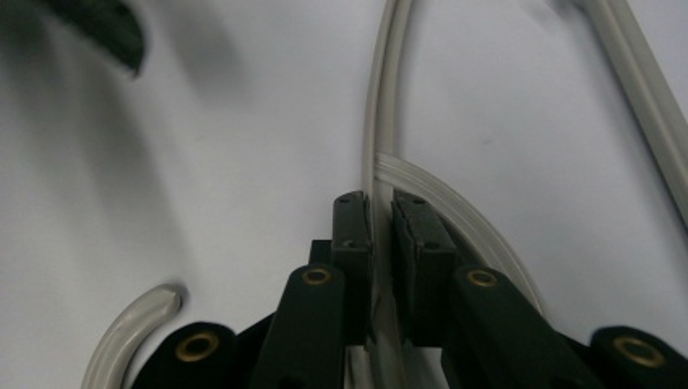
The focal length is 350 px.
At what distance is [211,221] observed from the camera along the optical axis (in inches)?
4.84

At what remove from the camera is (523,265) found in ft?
0.346

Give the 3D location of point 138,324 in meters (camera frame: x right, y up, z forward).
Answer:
(-0.066, -0.043, 0.114)

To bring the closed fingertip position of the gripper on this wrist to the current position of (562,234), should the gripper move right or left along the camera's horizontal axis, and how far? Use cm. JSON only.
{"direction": "right", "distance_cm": 5.9}

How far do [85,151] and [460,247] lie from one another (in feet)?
0.471

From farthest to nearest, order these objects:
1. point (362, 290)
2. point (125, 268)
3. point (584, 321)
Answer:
1. point (125, 268)
2. point (584, 321)
3. point (362, 290)

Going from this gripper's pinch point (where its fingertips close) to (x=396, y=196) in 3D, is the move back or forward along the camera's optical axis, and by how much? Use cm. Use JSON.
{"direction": "back", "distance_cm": 2.0}

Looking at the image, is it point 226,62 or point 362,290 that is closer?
point 362,290

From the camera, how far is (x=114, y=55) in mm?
104

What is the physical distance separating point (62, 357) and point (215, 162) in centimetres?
8.0

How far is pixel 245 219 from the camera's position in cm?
12.2

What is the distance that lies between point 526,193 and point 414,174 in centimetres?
4.1

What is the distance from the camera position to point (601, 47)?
128 mm

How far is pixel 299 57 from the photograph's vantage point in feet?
0.463

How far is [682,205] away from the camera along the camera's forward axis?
10.7cm

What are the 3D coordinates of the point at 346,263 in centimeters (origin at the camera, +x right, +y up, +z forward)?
(0.1, -1.4, 7.3)

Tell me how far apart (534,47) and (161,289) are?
0.519 ft

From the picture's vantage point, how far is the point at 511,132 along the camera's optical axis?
0.397ft

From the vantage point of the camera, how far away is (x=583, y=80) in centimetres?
12.5

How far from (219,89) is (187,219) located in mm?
53

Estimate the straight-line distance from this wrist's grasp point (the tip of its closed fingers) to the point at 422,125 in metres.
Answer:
0.039

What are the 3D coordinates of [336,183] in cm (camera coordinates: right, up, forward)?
(-0.2, 0.4, 12.2)

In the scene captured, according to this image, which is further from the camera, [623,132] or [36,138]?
[36,138]

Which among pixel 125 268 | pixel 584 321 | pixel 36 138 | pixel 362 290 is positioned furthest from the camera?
pixel 36 138

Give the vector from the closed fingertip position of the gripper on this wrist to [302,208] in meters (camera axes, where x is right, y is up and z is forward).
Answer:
(-0.023, 0.002, 0.008)

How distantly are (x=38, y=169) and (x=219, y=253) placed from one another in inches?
3.40

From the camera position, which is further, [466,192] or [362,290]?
[466,192]
